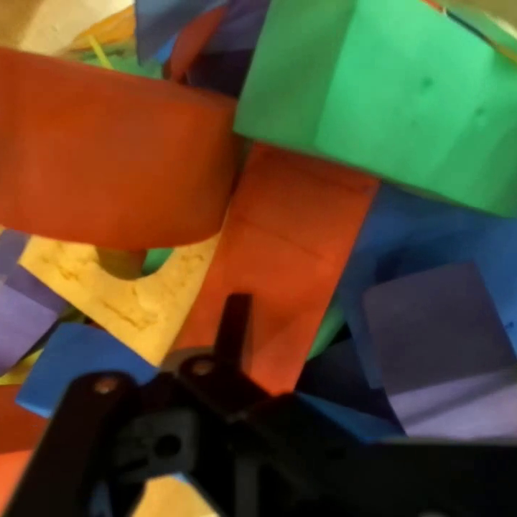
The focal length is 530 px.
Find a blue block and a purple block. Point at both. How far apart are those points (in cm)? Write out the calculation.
Blue block: pixel (82, 350), depth ≈ 19.6 cm
Purple block: pixel (440, 339), depth ≈ 15.1 cm
Offset across the image ≈ 12.2 cm
Depth offset = 19.6 - 15.1 = 4.5 cm
Distance = √(offset across the image² + depth offset²) = √(12.2² + 4.5²) = 13.0 cm
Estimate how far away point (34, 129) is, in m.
0.12
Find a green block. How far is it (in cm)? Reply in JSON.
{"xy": [383, 92], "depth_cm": 11.4}
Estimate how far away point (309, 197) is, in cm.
14.7
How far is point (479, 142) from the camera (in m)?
0.13
